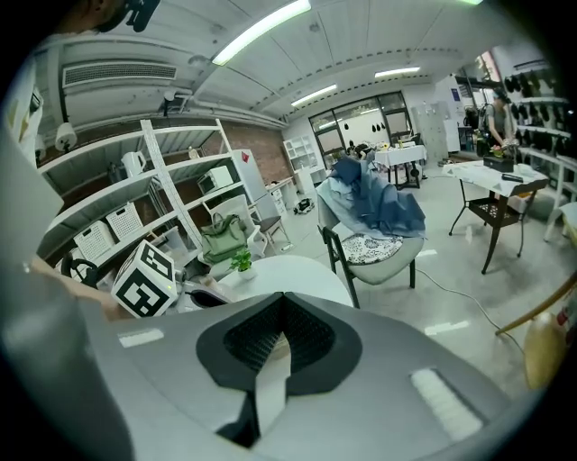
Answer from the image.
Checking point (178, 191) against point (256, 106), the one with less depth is point (178, 191).
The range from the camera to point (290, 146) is 4.12 meters.
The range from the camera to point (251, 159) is 2.06 meters.
